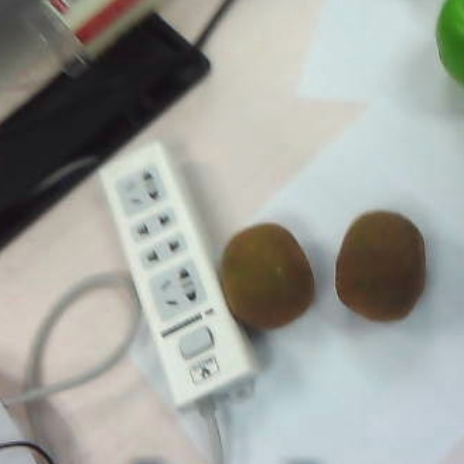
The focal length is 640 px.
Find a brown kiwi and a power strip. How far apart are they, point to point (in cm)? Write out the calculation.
Brown kiwi: at (381, 266), depth ~ 39.2 cm
Power strip: at (205, 351), depth ~ 41.2 cm
Offset in the image plane ~ 12.3 cm
Depth offset = 41.2 - 39.2 = 2.0 cm
Straight-line distance = sqrt(offset in the image plane**2 + depth offset**2) = sqrt(12.3**2 + 2.0**2) = 12.5 cm
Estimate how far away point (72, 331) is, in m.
0.481
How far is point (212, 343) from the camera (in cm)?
41.3
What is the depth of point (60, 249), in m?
0.514
